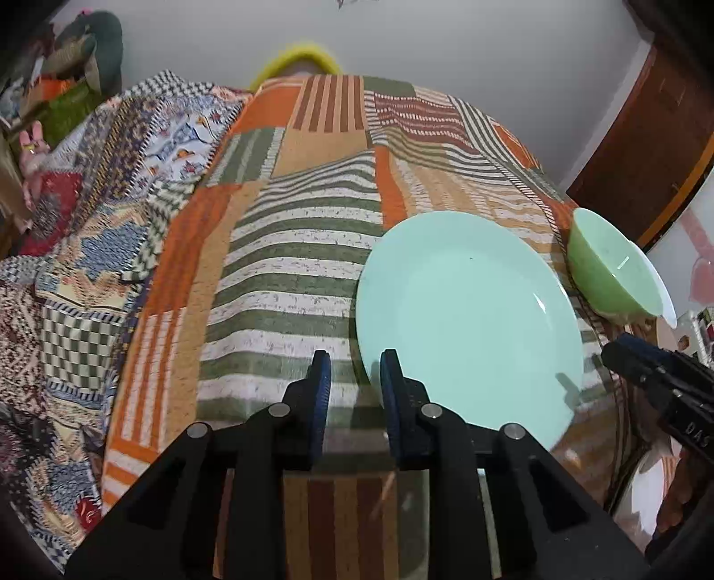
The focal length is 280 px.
how far away is the point at column 424, row 329 from the camera in this shot
Tell me briefly.
Answer:
Around 15.4 cm.
Report the depth value at the point at column 549, row 342. Tell me briefly.
Answer:
Close to 16.6 cm.
Find the distance between the point at column 341, row 436 and the point at column 278, row 118. Tell me briefly.
Answer:
Around 44.7 cm, point to point.
Distance of the point at column 341, row 436 from the lens? Tell me briefly.
Answer:
Roughly 12.1 cm from the viewpoint.
